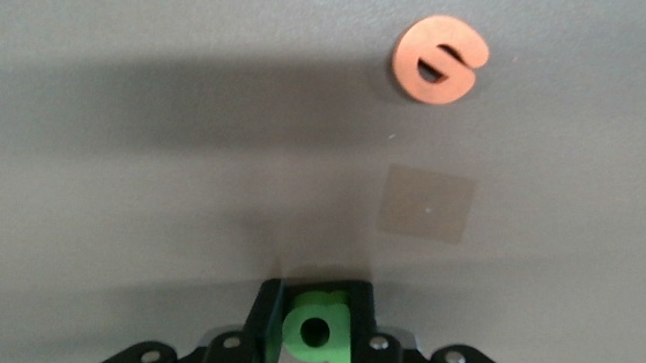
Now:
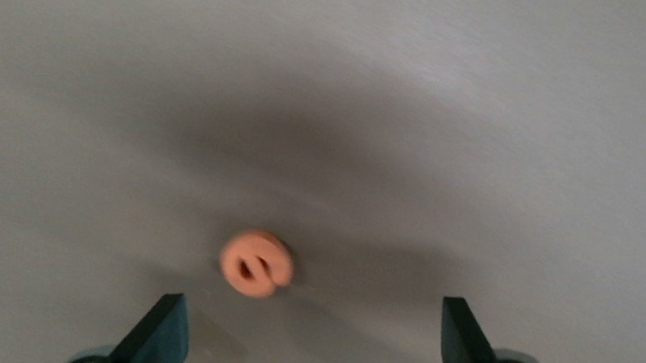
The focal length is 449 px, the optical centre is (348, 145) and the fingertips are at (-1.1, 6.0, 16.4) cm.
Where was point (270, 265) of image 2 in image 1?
[458, 47]
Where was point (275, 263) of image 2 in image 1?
[462, 40]
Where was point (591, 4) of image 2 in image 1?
out of view
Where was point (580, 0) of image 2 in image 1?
out of view
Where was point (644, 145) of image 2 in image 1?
out of view
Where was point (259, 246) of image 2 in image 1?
[436, 30]
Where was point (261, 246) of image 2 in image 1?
[438, 29]
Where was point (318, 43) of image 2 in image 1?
out of view
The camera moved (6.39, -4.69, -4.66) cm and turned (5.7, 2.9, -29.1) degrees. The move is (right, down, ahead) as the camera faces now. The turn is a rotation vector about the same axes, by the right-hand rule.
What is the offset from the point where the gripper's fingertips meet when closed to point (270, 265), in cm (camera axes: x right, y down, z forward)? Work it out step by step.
In image 1: (458, 47)
Lens distortion: small
Corrected for the turn = (458, 47) rotated by (-5.7, -2.9, 29.1) degrees = (456, 150)
Shift in x = 456 − 270 = 186 px
Pixels from centre = 456 − 348 = 108 px
Depth = (focal length × move right − pixels from centre × move ahead) ÷ shift = (449 × 6.39 − 108 × (-4.66)) ÷ 186 = (2869.11 − (-503.28)) ÷ 186 = 3372.39 ÷ 186 = 18.1 cm
Right of the camera = (x − centre x) × depth ÷ focal length = (270 − 348) × 18.1 ÷ 449 = -3.1 cm
Down from the camera = (y − centre y) × depth ÷ focal length = (265 − 145) × 18.1 ÷ 449 = 4.8 cm
Offset = (right, down, depth) − fingertips = (-3.1, 4.8, 18.1) − (-1.1, 6.0, 16.4) = (-2.0, -1.2, 1.7) cm
Is that point where the fingertips would close? no
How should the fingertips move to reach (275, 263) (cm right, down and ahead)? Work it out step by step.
In image 1: (462, 40)
Lens distortion: small
Corrected for the turn = (462, 40) rotated by (-5.7, -2.9, 29.1) degrees = (463, 146)
Shift in x = 463 − 275 = 188 px
Pixels from centre = 463 − 348 = 115 px
Depth = (focal length × move right − pixels from centre × move ahead) ÷ shift = (449 × 6.39 − 115 × (-4.66)) ÷ 188 = (2869.11 − (-535.9)) ÷ 188 = 3405.01 ÷ 188 = 18.1 cm
Right of the camera = (x − centre x) × depth ÷ focal length = (275 − 348) × 18.1 ÷ 449 = -2.9 cm
Down from the camera = (y − centre y) × depth ÷ focal length = (263 − 145) × 18.1 ÷ 449 = 4.8 cm
Offset = (right, down, depth) − fingertips = (-2.9, 4.8, 18.1) − (-1.1, 6.0, 16.4) = (-1.8, -1.2, 1.7) cm
Is that point where the fingertips would close? no
